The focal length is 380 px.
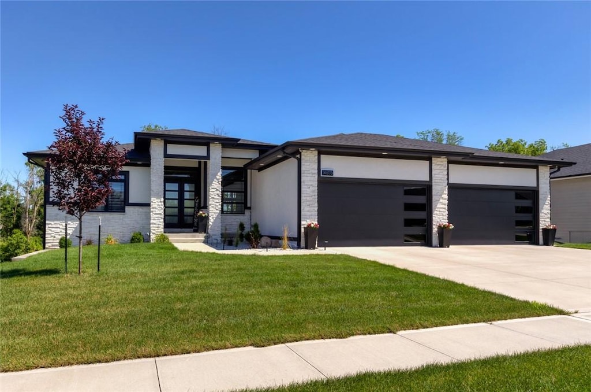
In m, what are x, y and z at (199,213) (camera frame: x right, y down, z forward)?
(-4.29, 0.79, 16.97)

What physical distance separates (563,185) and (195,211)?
20.3 metres

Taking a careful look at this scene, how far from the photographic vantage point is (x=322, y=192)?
14070 mm

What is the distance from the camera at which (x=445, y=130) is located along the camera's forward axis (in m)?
58.7

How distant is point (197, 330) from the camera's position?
4.71 metres

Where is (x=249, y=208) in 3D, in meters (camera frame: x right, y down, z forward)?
(-2.34, 0.62, 19.11)

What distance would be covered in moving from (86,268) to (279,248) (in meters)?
6.59

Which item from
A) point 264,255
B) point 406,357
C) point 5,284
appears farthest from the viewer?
point 264,255

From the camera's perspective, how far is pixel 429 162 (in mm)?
15523

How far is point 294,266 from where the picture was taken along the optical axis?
9.34 metres

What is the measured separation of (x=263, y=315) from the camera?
211 inches

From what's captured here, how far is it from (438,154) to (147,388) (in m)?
14.1

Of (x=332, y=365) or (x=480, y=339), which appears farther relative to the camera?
(x=480, y=339)

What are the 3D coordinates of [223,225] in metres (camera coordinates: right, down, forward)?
(-3.52, 1.42, 18.45)

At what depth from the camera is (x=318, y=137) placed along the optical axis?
15.0 m

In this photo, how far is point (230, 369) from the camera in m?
3.67

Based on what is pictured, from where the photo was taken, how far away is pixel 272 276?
317 inches

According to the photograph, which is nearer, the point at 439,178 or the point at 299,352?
the point at 299,352

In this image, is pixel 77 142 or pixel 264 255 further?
pixel 264 255

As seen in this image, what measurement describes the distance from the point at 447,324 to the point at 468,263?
6254 millimetres

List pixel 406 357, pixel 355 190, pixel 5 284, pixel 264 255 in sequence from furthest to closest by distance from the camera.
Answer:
pixel 355 190
pixel 264 255
pixel 5 284
pixel 406 357

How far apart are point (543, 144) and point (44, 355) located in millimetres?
47831

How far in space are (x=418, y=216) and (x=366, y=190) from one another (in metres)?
2.67
